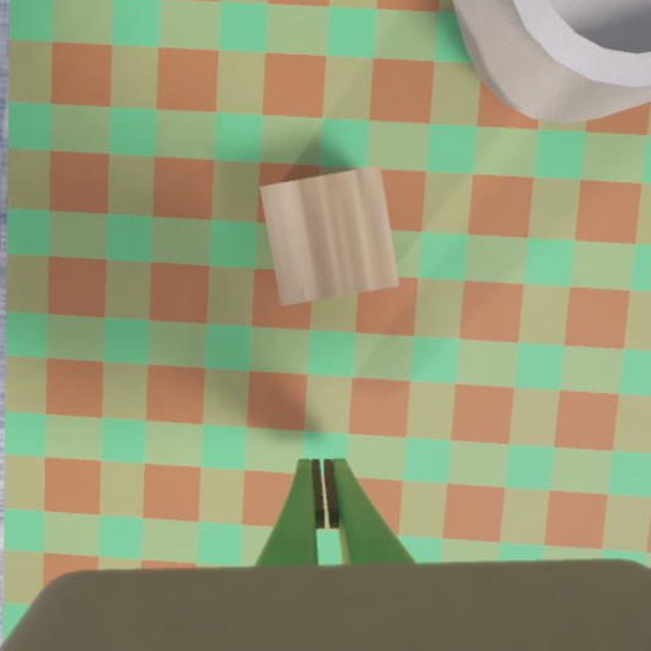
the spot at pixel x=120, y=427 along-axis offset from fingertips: 13 millimeters
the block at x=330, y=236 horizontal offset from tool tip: Right 1 millimeter
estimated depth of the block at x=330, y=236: 129 millimeters
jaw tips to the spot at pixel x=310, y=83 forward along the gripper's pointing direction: 14 millimeters
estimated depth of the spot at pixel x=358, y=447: 160 millimeters
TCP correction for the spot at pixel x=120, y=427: Left 55 millimeters, up 6 millimeters
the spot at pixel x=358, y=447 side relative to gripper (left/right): Right
